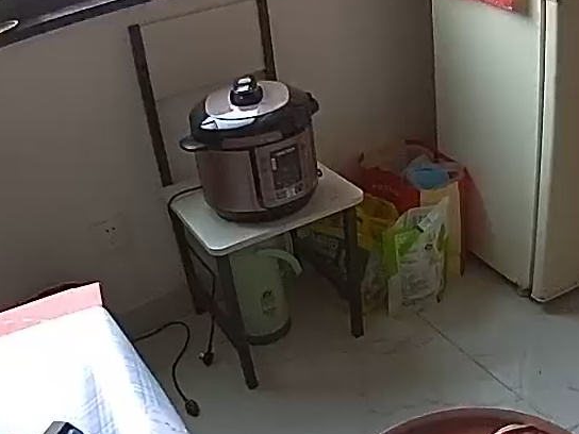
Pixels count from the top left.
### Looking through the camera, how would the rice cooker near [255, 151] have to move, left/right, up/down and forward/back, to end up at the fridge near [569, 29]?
right 0.684 meters, then up 0.286 meters, then forward 0.016 meters

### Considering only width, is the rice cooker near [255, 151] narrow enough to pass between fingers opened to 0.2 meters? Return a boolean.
false

